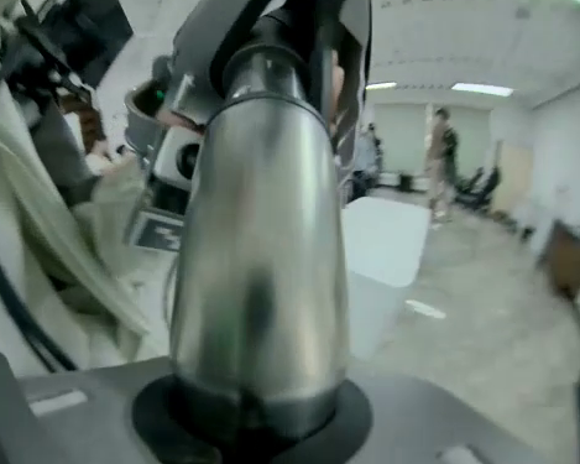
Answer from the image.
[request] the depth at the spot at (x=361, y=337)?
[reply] 0.909 meters
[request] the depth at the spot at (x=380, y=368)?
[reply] 0.891 meters
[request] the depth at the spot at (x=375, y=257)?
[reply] 0.948 meters
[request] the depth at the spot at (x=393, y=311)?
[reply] 0.784 meters
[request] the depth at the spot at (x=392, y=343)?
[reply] 1.041 meters
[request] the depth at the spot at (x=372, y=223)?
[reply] 1.391 meters
